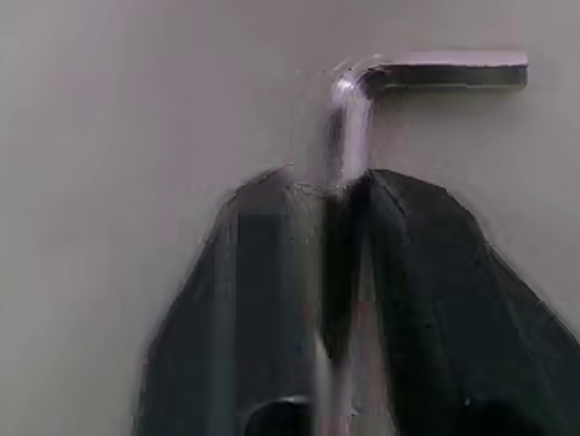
(1) Need depth of pixel (x=154, y=172) from the camera.
Options: 5.1 cm | 2.5 cm | 10.5 cm
Solution: 10.5 cm
(2) what depth is pixel (x=413, y=139) at
Options: 10.4 cm | 21.9 cm
Solution: 10.4 cm
(3) Can you tell how far pixel (x=281, y=109) is from the camera?
Options: 4.8 cm | 10.5 cm
Solution: 10.5 cm
